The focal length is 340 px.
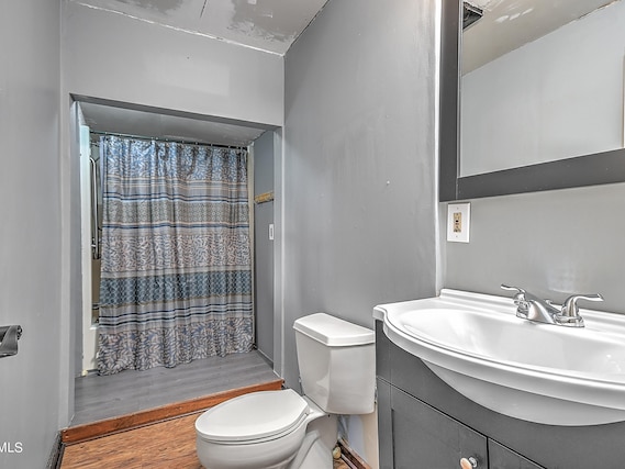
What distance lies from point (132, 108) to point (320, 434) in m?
2.06

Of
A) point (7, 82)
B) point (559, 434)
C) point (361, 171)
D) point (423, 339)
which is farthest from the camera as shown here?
point (361, 171)

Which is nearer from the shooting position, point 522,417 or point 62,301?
point 522,417

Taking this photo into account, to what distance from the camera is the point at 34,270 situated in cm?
129

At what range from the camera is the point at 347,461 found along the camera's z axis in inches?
65.2

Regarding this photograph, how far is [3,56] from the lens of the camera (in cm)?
97

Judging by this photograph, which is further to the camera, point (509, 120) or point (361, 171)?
point (361, 171)

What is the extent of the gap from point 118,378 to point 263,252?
1.46 m

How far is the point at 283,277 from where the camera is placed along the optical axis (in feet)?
7.86

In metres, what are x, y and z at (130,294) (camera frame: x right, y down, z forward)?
(-1.50, 0.50, 2.82)

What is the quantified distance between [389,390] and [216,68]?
83.5 inches

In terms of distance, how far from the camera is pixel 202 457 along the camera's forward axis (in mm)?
1360

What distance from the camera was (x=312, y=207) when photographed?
2.02 metres

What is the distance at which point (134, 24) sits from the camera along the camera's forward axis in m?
1.98

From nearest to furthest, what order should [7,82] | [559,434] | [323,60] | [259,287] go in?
1. [559,434]
2. [7,82]
3. [323,60]
4. [259,287]

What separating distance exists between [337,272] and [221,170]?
6.22 ft

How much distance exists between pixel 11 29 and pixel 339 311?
1.63m

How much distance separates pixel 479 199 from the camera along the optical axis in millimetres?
1119

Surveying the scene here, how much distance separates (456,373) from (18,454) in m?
1.36

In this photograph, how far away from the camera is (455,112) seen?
3.78 ft

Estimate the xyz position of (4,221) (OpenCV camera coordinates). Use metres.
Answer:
(-0.88, -0.04, 0.98)

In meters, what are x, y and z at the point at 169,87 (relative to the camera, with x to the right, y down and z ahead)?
(-0.86, -0.89, 2.06)

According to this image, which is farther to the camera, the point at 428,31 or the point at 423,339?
the point at 428,31
